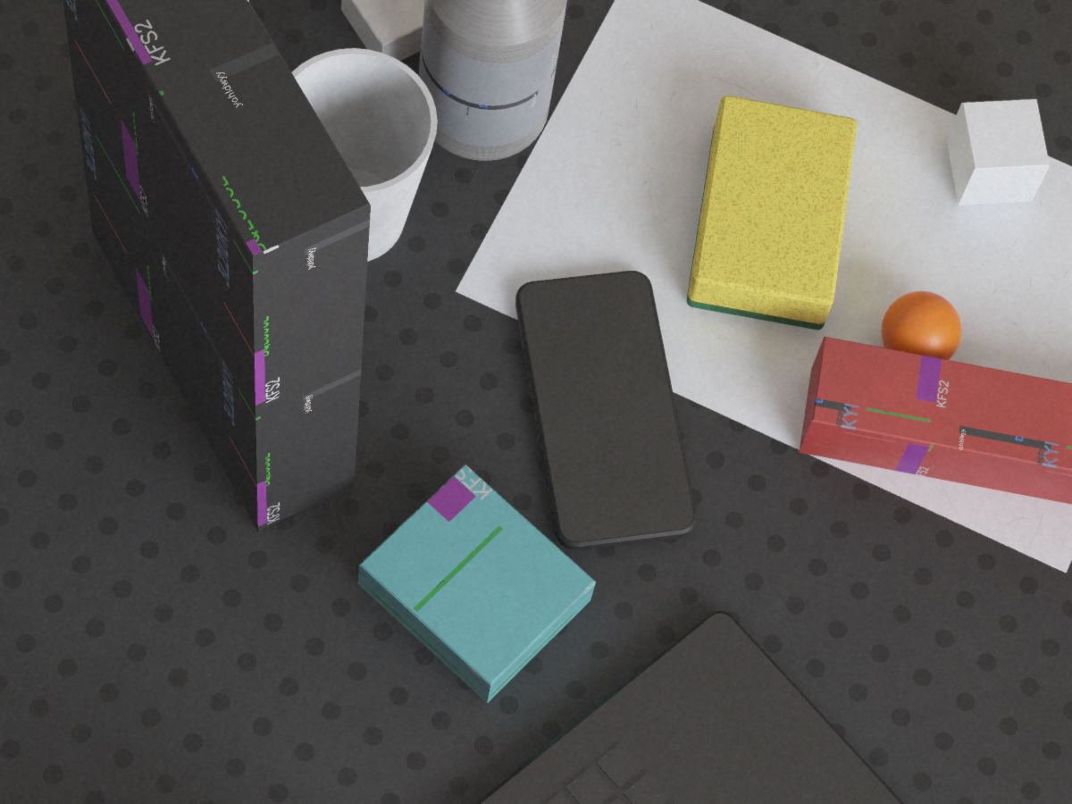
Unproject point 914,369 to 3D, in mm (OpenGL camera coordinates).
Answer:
(184, 16, -1419)

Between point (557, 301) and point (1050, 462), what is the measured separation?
0.255 m

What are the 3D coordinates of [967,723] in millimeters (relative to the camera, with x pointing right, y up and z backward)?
(206, -153, -1389)

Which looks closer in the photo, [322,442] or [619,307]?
[322,442]

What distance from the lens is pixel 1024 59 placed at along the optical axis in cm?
154.3

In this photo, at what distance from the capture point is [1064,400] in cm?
141.8

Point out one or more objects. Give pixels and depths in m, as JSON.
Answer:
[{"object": "cube", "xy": [997, 152], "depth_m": 1.473}, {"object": "ball", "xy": [922, 325], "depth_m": 1.430}]

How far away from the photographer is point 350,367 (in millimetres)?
1282

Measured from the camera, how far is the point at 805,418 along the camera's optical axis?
1439 millimetres

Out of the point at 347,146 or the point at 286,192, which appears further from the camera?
the point at 347,146

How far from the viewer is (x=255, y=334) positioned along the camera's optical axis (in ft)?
3.932

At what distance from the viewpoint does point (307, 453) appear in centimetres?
134.4

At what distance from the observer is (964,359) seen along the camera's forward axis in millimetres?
1468

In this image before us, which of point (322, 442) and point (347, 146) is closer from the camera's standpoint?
point (322, 442)

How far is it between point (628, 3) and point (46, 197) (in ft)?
1.059

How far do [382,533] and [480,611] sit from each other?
0.236 feet

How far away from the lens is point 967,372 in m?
1.420

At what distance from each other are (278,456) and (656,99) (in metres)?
0.317
